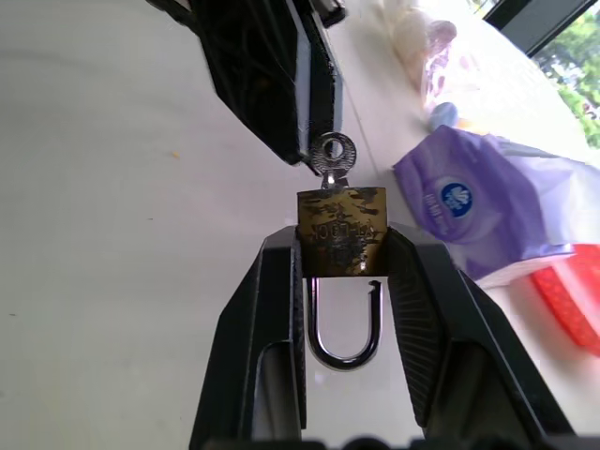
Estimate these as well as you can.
(1) For the spot at pixel (337, 93) and the spot at pixel (511, 290), whose distance to the camera is larger? Answer in a sentence.
Solution: That would be the spot at pixel (511, 290).
(2) The spot at pixel (397, 37) and the spot at pixel (330, 108): which is further from the camera? Tell me briefly.
Solution: The spot at pixel (397, 37), by depth.
(3) Is the spot at pixel (324, 91) more in the foreground than the spot at pixel (553, 323)?
Solution: Yes.
(4) In this picture, how far from the camera is the spot at pixel (577, 346)? Answer in a sentence.
Solution: The depth is 311 millimeters.
(5) how far apart the spot at pixel (330, 108) and the spot at pixel (553, 323)
Tell me briefly.
Solution: About 315 millimeters apart.
(6) How distant is the spot at pixel (337, 93) from the spot at pixel (324, 91)? Tell me briefly.
Solution: Estimated: 5 millimeters.
